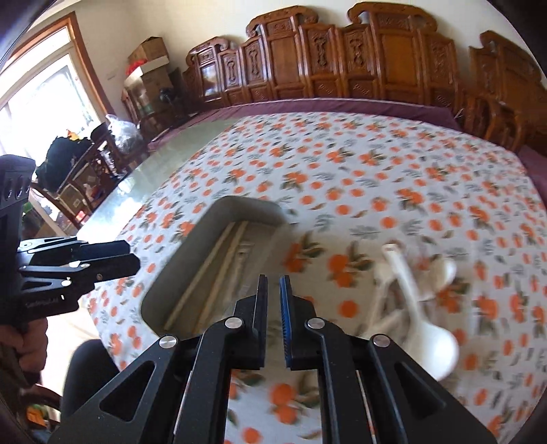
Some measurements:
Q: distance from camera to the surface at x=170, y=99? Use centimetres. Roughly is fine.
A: 140
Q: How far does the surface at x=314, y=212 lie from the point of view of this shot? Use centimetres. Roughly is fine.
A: 31
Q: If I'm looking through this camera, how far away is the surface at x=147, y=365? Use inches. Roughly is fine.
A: 2
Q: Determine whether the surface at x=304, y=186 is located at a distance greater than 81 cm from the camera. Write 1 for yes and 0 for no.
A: 0
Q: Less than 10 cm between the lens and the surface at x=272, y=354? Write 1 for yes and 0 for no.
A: 0
